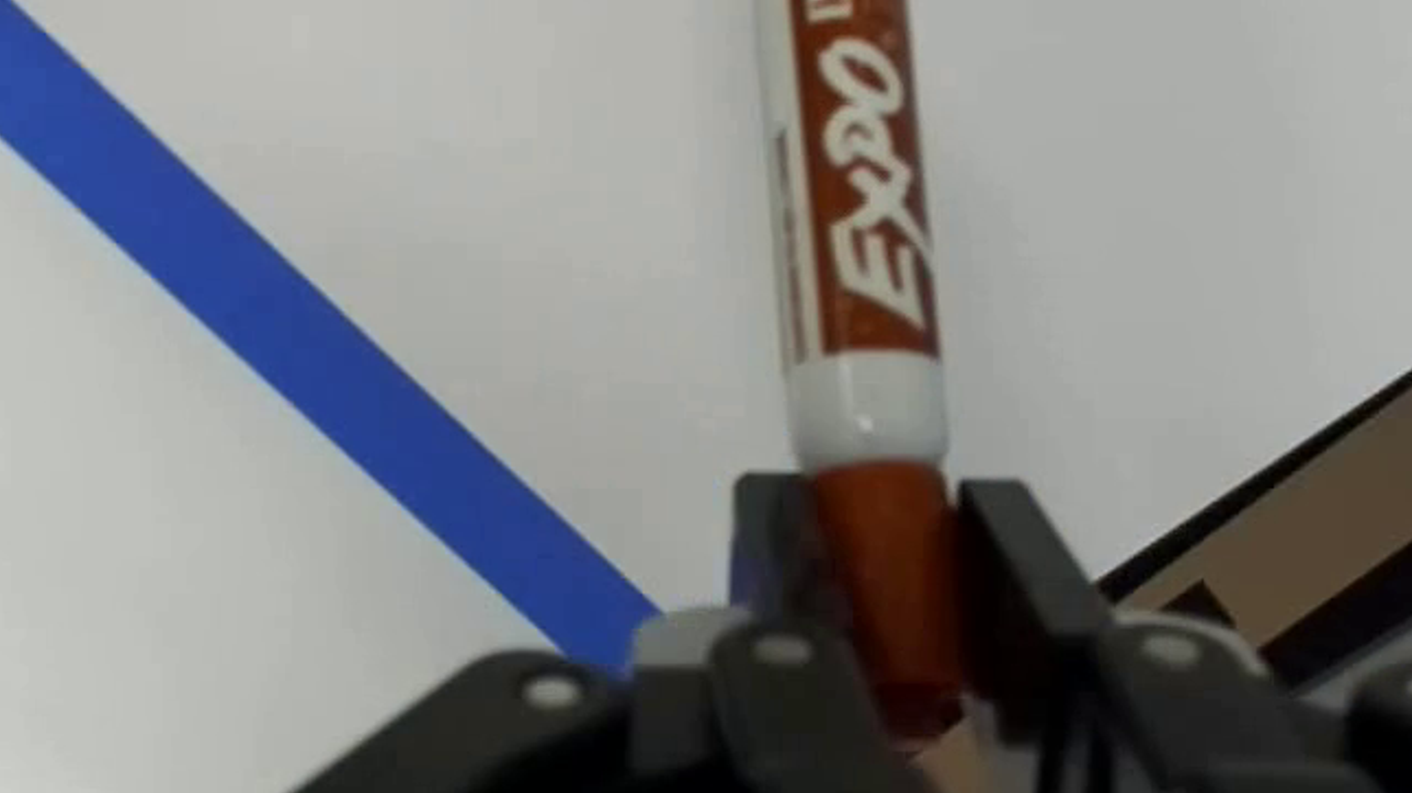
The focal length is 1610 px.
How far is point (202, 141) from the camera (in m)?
0.308
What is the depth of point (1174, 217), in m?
0.298
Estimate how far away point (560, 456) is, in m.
0.331
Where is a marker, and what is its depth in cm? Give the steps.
Pixel: (860, 327)
Edges: (774, 233), (929, 220)
Span in the image = √((929 − 774)² + (233 − 220)²) = 156 px
True span ≈ 1.6 cm
Distance from the camera = focal length × true span / span in the image = 1610 × 1.6 / 156 = 16.5 cm
